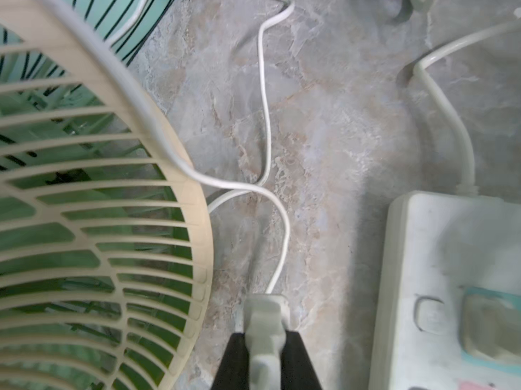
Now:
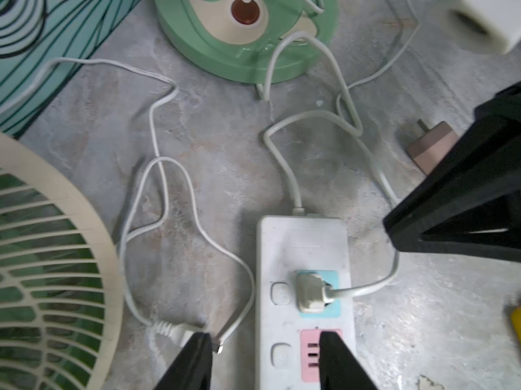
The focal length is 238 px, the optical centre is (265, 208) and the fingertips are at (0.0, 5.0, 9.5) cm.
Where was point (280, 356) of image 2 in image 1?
out of view
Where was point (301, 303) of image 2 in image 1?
[470, 341]
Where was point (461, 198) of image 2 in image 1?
out of view
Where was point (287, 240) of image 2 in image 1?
[452, 234]
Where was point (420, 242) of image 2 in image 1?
out of view
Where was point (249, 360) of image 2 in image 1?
[356, 385]
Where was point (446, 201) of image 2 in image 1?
out of view
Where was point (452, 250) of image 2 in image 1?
out of view
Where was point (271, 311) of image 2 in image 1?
[413, 338]
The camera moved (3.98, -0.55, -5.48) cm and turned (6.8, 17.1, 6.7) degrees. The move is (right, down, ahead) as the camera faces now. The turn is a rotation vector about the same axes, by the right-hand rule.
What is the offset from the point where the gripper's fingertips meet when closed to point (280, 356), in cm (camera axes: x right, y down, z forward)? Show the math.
In image 1: out of view, so can't triangulate
Depth ≈ 17.7 cm
Right of the camera ≈ 1.1 cm
Down from the camera ≈ 10.3 cm
From the fingertips = (right, down, depth) - fingertips = (1.1, 10.3, 17.7) - (0.0, 5.0, 9.5) = (1.1, 5.3, 8.2) cm
Between the fingers? no
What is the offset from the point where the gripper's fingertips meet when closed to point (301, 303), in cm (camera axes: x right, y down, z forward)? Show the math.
In image 1: (470, 341)
Lens distortion: small
Corrected for the turn = (470, 341) rotated by (-6.8, -17.1, -6.7) degrees = (390, 332)
Parallax in x = 390 - 301 = 89 px
Pixels from centre = 390 - 265 = 125 px
Depth = (focal length × move right - pixels from centre × move ahead) / parallax = (238 × 3.98 - 125 × (-5.48)) / 89 = (947.24 - (-685)) / 89 = 1632.24 / 89 = 18.3 cm
Right of the camera ≈ 2.8 cm
Down from the camera ≈ 6.9 cm
From the fingertips = (right, down, depth) - fingertips = (2.8, 6.9, 18.3) - (0.0, 5.0, 9.5) = (2.8, 1.9, 8.8) cm
Between the fingers? no
